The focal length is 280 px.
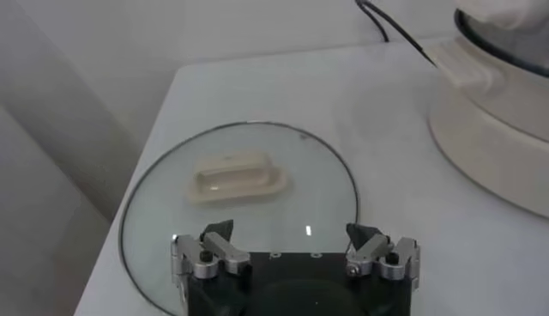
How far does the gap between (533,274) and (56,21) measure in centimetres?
79.7

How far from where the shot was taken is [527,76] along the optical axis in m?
0.237

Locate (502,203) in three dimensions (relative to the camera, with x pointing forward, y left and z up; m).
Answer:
(0.311, -0.253, -0.049)

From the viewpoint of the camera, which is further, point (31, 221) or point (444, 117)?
point (31, 221)

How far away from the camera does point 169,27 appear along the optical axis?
553mm

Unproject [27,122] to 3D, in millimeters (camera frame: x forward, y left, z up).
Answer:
(670, 595, 88)

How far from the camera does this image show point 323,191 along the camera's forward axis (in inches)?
13.39

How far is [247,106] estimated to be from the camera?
1.574 feet

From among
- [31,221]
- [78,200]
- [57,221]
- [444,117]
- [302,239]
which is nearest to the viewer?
[302,239]

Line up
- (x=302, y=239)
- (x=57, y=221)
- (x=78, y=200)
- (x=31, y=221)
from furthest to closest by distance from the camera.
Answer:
(x=78, y=200), (x=57, y=221), (x=31, y=221), (x=302, y=239)

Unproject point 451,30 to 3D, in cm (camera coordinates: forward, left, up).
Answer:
(59.8, -37.6, 27.5)

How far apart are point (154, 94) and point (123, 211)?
384mm

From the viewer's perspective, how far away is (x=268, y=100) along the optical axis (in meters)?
0.488

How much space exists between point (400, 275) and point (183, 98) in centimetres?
47.2

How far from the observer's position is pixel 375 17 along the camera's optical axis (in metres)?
0.566

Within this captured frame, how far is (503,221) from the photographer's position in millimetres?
297

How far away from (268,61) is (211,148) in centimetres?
26.7

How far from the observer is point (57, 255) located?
0.565 metres

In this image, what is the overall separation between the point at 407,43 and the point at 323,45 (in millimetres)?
171

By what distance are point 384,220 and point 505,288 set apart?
0.117 metres

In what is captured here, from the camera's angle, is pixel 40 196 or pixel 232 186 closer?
pixel 232 186

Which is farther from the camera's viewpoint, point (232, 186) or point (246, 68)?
point (246, 68)

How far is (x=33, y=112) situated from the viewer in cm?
65.6
